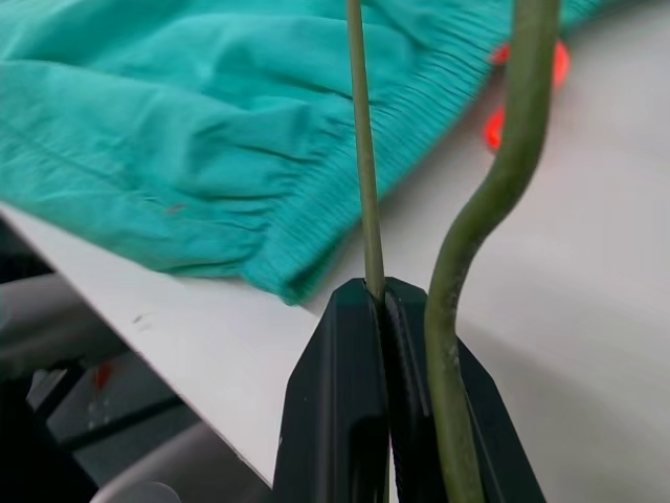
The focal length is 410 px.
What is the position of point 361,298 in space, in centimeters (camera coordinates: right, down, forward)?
(0.6, 0.8, 7.6)

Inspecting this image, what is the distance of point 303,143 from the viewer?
5.62 inches

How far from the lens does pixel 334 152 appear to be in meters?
0.141

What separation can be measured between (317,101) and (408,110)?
0.110 feet

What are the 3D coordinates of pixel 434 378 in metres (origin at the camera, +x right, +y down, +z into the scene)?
(0.015, 0.019, 0.061)

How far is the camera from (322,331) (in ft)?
0.233

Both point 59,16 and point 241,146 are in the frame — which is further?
point 59,16

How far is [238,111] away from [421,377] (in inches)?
4.71

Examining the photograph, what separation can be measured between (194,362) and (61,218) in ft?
0.312

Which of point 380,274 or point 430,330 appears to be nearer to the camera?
point 430,330

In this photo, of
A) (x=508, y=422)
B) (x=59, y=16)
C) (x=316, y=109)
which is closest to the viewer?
(x=508, y=422)

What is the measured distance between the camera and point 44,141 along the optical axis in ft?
0.646

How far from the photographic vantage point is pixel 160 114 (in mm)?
165

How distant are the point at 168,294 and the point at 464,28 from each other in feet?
0.487

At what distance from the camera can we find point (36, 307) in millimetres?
402

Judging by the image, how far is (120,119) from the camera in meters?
0.178

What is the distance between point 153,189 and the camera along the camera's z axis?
169 millimetres

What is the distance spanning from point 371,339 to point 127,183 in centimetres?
14.9

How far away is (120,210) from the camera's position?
17.2 centimetres

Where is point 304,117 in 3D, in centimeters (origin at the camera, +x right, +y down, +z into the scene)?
(-0.9, -4.6, 14.3)

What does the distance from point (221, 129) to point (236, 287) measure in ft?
0.195

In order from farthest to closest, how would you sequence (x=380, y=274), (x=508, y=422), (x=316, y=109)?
(x=316, y=109) > (x=380, y=274) > (x=508, y=422)

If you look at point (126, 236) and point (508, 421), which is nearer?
point (508, 421)
